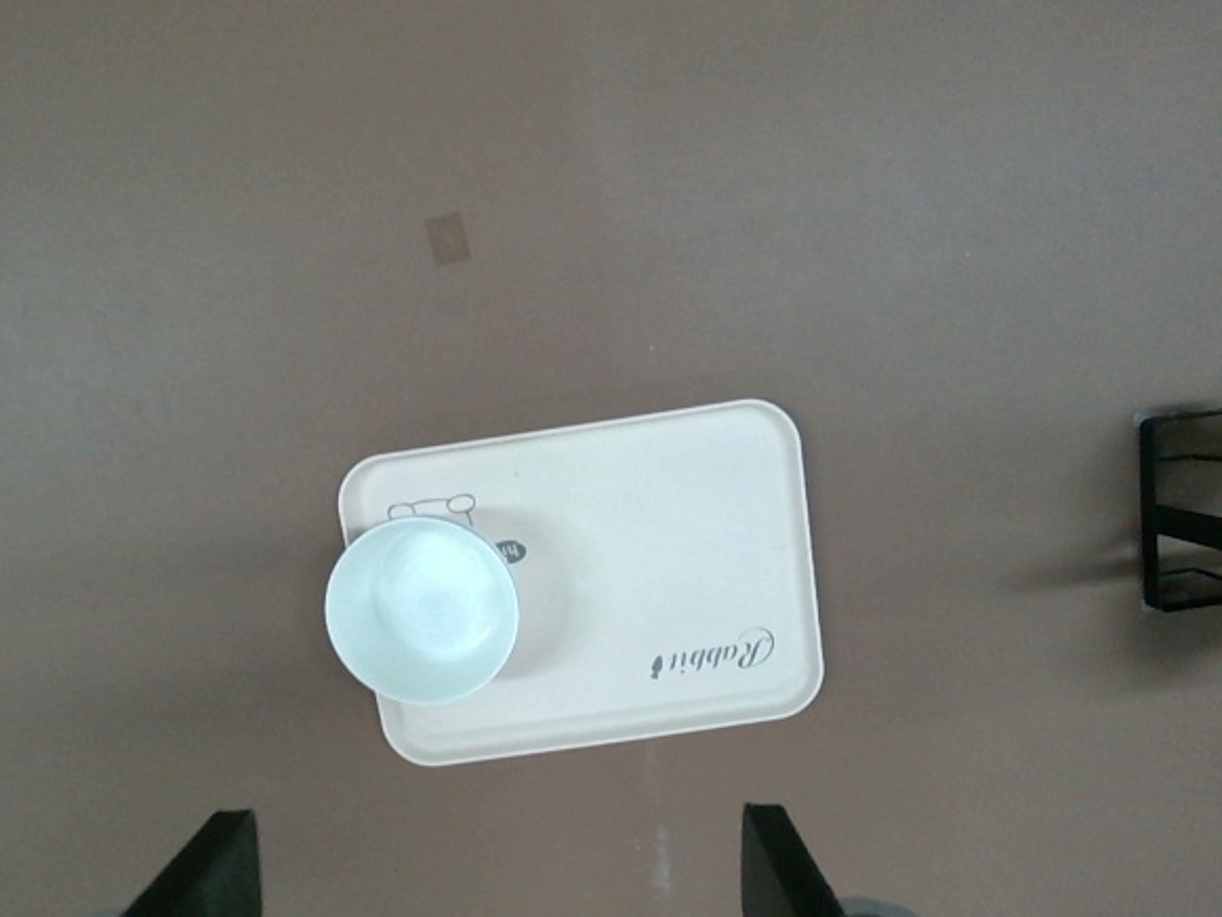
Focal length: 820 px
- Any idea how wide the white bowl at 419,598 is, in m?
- My estimate is 0.119 meters.
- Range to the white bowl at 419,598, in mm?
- Roughly 537 millimeters.
